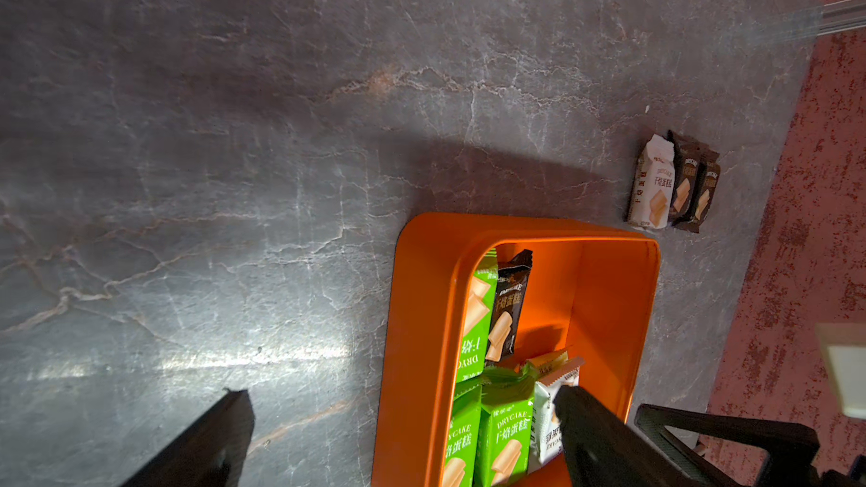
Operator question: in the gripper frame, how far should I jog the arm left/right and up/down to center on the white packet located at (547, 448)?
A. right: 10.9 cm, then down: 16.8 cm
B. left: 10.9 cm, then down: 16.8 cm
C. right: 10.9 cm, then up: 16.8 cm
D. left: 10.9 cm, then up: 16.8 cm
A.
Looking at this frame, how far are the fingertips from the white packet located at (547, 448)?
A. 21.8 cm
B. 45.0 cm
A.
